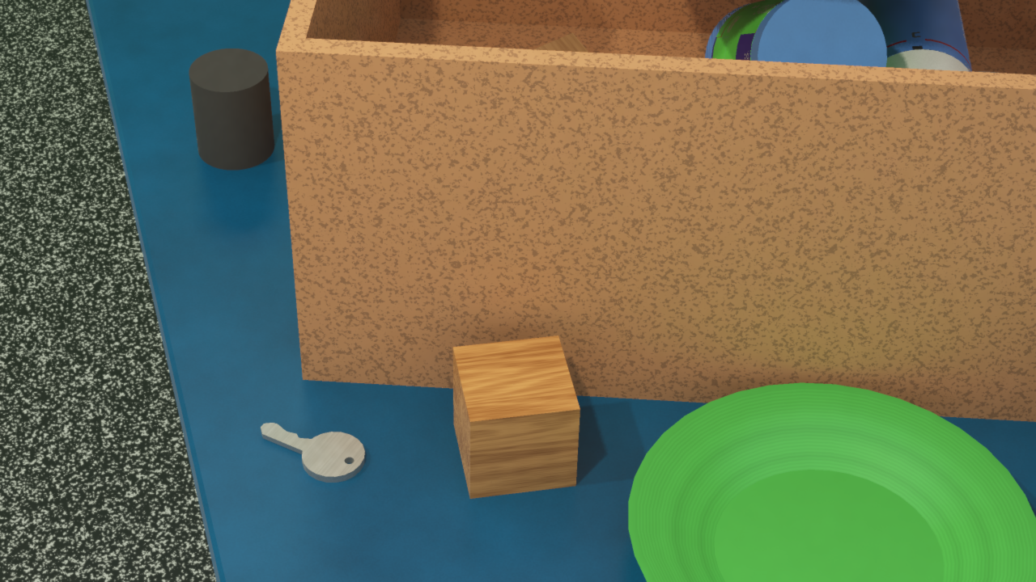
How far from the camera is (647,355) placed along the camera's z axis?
2.554 feet

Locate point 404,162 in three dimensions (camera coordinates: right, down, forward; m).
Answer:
(-0.045, -0.051, 0.720)

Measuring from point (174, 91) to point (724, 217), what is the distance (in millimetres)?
363

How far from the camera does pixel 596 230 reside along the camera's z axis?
0.736 metres

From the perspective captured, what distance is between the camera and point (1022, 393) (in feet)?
2.554

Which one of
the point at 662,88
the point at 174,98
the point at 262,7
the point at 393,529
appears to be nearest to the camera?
the point at 662,88

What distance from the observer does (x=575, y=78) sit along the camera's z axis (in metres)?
0.690

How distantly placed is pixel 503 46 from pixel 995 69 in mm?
266

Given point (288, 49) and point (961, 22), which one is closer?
point (288, 49)

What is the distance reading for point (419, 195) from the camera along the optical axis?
0.730m

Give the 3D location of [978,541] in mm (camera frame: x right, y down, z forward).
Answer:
(181, 98, 722)

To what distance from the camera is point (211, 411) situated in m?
0.785

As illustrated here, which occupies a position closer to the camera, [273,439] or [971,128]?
[971,128]

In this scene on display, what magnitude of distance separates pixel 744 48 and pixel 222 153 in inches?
10.46

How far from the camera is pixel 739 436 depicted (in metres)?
0.760

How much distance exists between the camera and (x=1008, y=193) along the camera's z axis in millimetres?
711

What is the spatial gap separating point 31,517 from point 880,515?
1.119 metres

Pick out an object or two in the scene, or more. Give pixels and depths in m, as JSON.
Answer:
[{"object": "key", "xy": [321, 453], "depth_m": 0.763}]
